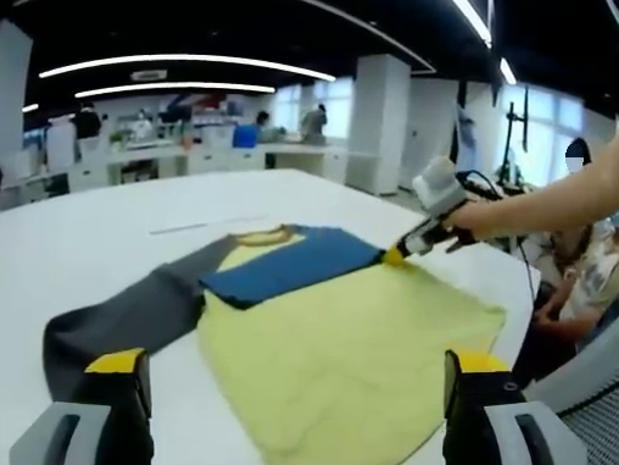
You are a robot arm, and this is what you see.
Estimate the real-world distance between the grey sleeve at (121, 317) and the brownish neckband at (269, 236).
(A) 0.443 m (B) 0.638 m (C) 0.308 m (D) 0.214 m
C
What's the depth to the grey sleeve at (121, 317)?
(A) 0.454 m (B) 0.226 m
B
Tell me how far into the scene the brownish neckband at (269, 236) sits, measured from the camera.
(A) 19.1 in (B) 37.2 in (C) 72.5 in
A
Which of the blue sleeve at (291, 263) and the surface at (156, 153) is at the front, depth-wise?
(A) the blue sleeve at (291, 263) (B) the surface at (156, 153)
A
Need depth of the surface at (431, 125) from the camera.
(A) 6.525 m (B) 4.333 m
B
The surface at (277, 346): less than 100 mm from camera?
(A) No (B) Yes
A
